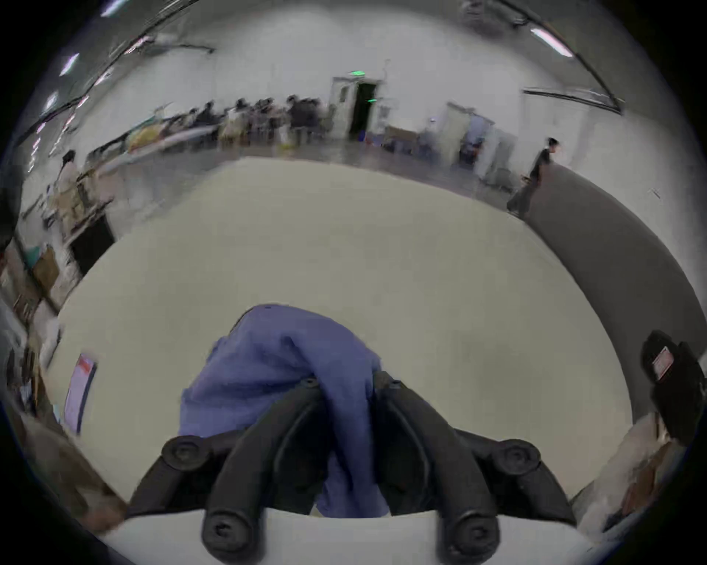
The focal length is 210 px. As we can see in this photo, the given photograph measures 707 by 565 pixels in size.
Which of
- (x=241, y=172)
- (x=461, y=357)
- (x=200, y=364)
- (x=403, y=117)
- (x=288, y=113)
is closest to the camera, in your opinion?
(x=200, y=364)

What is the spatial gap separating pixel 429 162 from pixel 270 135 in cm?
447.7

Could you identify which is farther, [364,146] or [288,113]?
[364,146]

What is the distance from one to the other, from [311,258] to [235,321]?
21.3 centimetres

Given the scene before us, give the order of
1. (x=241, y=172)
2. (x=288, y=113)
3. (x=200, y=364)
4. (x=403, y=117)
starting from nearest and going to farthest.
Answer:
(x=200, y=364), (x=241, y=172), (x=288, y=113), (x=403, y=117)

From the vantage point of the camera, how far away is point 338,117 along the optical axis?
17.242 ft

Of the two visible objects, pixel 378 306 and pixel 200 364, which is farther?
pixel 378 306

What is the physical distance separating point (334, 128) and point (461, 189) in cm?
451.7

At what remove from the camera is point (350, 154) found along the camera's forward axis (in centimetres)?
413.9

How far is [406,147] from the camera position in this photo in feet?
17.122

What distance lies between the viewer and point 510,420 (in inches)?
9.38

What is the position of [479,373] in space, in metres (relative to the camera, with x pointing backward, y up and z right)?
(-0.305, -0.159, 0.222)

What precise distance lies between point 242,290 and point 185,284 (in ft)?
0.461

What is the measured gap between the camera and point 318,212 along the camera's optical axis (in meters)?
0.615

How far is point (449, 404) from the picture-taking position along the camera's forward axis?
0.263 m

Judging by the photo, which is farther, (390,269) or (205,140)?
(205,140)

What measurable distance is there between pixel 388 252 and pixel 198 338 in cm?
44.9

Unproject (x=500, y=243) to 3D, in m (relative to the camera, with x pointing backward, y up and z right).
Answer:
(-0.712, 0.163, 0.603)

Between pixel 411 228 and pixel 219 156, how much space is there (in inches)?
176.10

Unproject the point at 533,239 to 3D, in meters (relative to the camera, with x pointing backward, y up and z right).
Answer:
(-0.897, 0.253, 1.032)

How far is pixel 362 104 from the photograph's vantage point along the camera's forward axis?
5.056 meters

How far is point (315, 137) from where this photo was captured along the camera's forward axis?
4395 mm

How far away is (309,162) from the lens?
1061 mm
